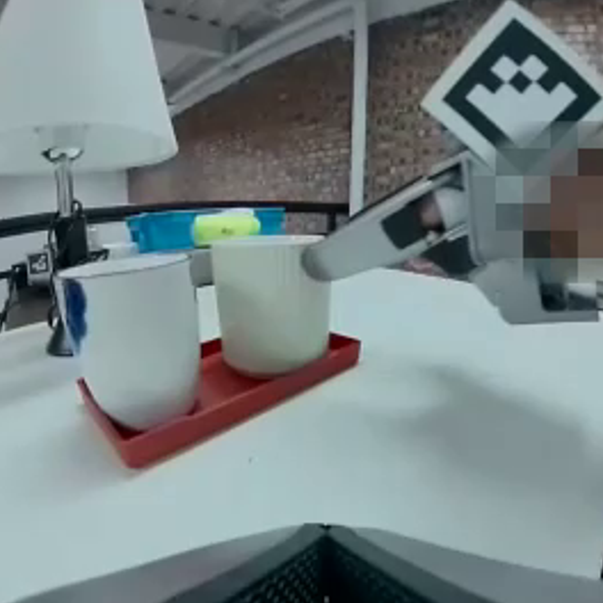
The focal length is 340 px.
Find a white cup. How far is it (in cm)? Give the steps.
Pixel: (272, 307)
Opposite edges: (219, 311), (328, 299)
Apparent span = sqrt((328 - 219)^2 + (311 - 299)^2) = 110 px
Actual span ≈ 7.8 cm
Depth = focal length * actual span / apparent span = 340 * 7.8 / 110 = 24.1 cm
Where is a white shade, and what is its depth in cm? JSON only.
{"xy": [71, 76], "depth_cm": 19.1}
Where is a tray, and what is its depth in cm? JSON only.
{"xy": [247, 394], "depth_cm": 20.9}
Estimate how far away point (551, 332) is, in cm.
38.4
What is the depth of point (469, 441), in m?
0.19
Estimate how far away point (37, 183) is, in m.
3.73
